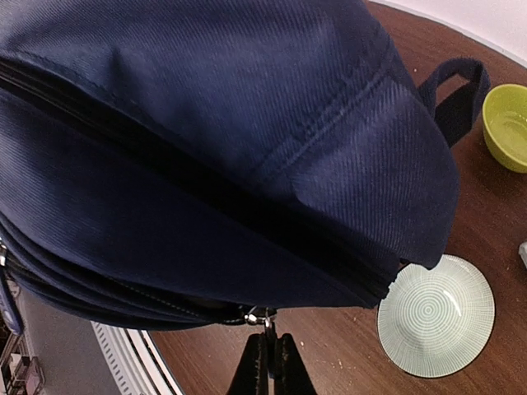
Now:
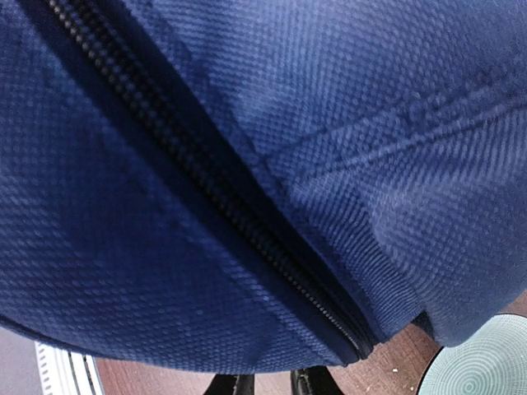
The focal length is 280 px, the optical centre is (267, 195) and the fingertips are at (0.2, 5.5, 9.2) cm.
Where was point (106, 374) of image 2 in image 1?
[164, 347]
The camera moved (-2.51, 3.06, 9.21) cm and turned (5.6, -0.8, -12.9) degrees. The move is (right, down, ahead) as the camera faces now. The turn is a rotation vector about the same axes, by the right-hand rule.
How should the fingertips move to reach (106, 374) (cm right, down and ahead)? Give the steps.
In image 1: (164, 347)
Lens distortion: too large to triangulate
Depth by eye: about 22.9 cm
Right of the camera: about -17.8 cm
Down from the camera: about 19.7 cm
From the fingertips = (right, down, depth) - fingertips = (-17.8, 19.7, 22.9) - (0.2, 5.5, 9.2) = (-18.0, 14.2, 13.7) cm
Between the fingers? no
